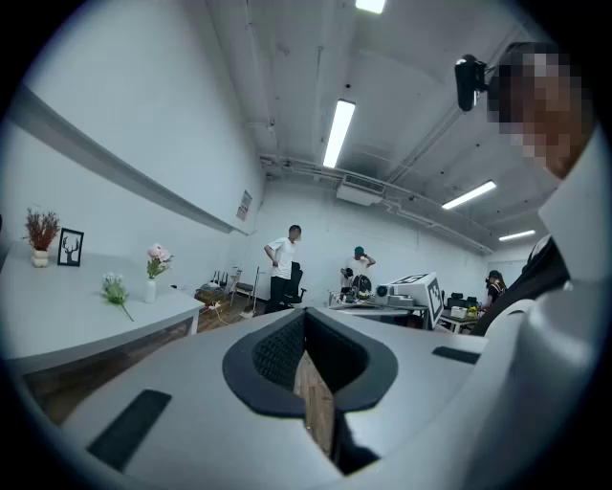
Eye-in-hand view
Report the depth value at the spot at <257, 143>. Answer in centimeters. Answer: 230.8cm.
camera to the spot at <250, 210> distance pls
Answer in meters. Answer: 2.929m.
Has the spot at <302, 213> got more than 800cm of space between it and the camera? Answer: No.
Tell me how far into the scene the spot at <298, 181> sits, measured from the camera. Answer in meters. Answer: 3.442m.
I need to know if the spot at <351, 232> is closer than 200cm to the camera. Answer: No.
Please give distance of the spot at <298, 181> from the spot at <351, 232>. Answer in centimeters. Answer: 179.1cm.
